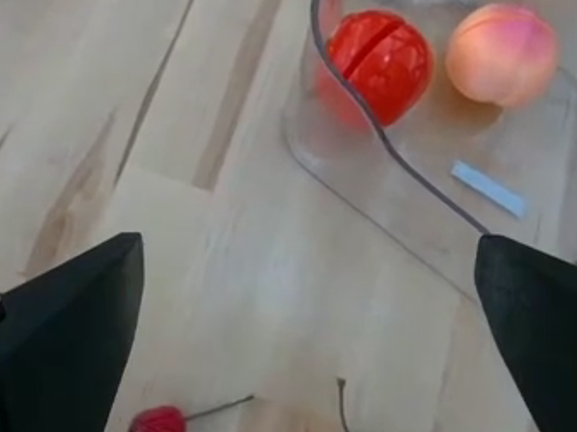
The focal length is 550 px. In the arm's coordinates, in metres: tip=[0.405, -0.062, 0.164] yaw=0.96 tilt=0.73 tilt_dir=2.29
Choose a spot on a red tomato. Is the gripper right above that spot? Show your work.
Red tomato: pixel (381, 65)
Spot straight below the gripper: (215, 319)
Gap right in the image ≈ 0.061 m
Gap up in the image ≈ 0.101 m
Image right, in the arm's axes = (cos(yaw), sin(yaw)) = (cos(0.96), sin(0.96)) = (0.574, 0.819)
Image up, in the arm's axes = (-sin(yaw), cos(yaw)) = (-0.819, 0.574)
Move = gap right * image right + gap up * image up = 0.061 * (0.574, 0.819) + 0.101 * (-0.819, 0.574) = (-0.048, 0.108) m
Goal = tip + move = (0.405, -0.062) + (-0.048, 0.108) = (0.357, 0.046) m
Distance to move = sqrt((-0.048)^2 + 0.108^2) = 0.118 m
Lined up (within 0.02 m)? 0.118 >= 0.02, so no
